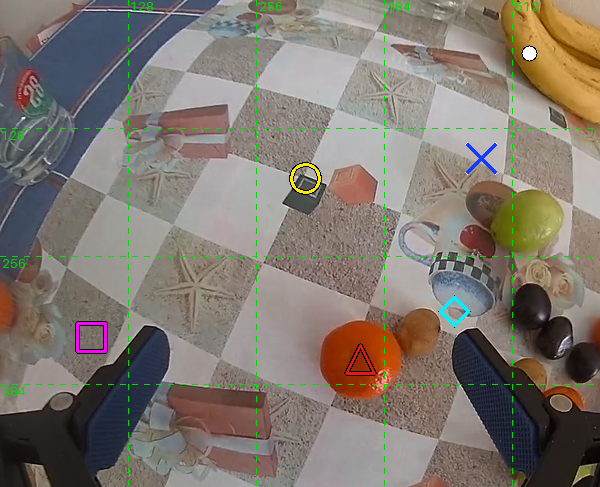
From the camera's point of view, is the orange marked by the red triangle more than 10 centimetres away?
yes

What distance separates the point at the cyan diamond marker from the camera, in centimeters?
In this image, the depth of the point at the cyan diamond marker is roughly 18.7 centimetres.

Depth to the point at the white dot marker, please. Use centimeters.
The estimated depth of the point at the white dot marker from the camera is 22.3 centimetres.

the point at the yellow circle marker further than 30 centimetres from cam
no

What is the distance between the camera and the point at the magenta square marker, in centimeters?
The depth of the point at the magenta square marker is 18.9 centimetres.

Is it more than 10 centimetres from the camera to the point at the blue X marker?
yes

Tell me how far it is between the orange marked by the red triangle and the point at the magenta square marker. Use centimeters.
The direct distance between the orange marked by the red triangle and the point at the magenta square marker works out to 17.0 centimetres.

